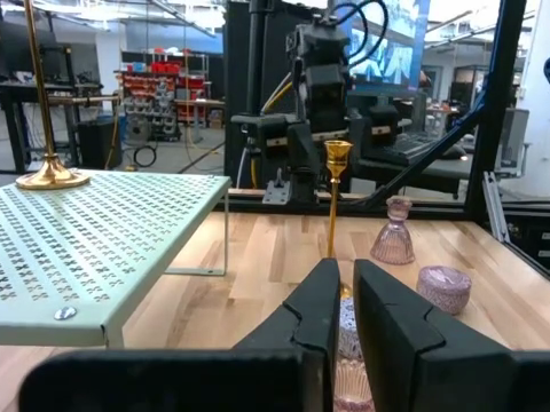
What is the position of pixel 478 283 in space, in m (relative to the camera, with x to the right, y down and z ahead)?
(0.263, 0.100, 0.452)

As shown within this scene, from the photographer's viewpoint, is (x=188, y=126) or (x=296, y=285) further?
(x=188, y=126)

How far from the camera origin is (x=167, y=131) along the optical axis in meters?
3.862

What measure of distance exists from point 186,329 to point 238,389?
14.32 inches

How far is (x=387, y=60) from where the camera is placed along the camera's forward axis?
1.097m

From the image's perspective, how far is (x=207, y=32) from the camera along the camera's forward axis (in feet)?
12.131

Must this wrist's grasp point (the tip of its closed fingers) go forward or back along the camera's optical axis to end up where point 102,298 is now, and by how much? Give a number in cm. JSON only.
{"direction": "forward", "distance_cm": 9.8}

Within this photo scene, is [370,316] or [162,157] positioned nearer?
[370,316]

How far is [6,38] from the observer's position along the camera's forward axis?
3.123 m

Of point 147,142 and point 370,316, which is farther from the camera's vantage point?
point 147,142

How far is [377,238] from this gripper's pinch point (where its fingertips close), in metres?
0.441

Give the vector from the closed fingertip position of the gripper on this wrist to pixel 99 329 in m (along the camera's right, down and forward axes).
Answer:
(-0.104, 0.038, 0.076)

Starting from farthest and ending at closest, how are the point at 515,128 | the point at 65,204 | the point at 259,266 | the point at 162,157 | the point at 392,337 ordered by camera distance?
1. the point at 162,157
2. the point at 515,128
3. the point at 259,266
4. the point at 65,204
5. the point at 392,337

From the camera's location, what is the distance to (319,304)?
0.244ft

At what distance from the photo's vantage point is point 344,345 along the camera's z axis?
32.5 cm

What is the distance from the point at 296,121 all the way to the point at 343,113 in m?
0.073

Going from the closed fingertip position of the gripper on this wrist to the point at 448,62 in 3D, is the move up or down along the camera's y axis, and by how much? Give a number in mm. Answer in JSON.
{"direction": "up", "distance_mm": 1310}

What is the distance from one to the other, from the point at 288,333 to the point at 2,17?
13.218 feet

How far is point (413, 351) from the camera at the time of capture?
58mm

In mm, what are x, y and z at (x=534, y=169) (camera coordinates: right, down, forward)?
(1909, -267, 2530)

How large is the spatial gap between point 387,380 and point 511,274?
50.4cm

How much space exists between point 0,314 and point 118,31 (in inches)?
164.92

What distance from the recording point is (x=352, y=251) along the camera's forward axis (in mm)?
540

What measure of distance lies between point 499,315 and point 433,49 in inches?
134.29

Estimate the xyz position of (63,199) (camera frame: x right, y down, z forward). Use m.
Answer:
(-0.187, -0.006, 0.350)

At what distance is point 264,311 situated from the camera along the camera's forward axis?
0.397 metres

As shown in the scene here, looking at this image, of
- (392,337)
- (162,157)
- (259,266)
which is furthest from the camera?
(162,157)
